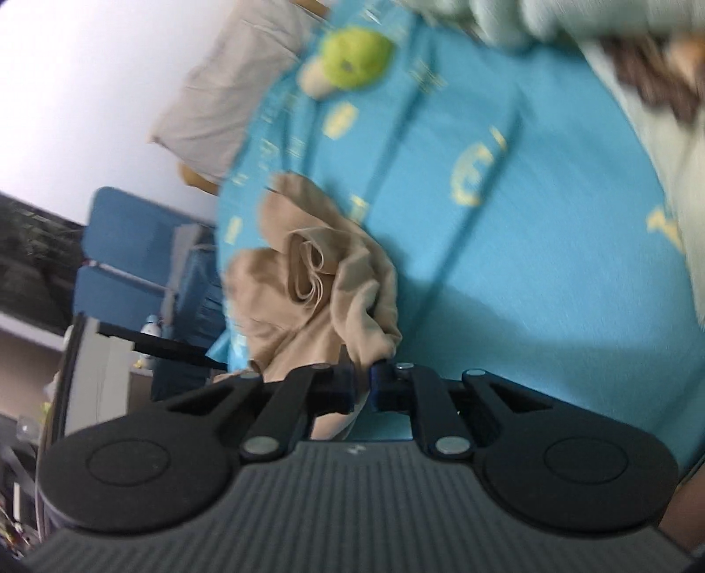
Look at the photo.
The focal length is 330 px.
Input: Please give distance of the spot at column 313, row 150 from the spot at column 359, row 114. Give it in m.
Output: approx 0.107 meters
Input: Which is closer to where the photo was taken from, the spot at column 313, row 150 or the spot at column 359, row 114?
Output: The spot at column 359, row 114 is closer to the camera.
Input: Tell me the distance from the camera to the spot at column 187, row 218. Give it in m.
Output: Estimated at 1.270 meters.
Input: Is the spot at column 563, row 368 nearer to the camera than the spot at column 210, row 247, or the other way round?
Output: The spot at column 563, row 368 is closer to the camera.
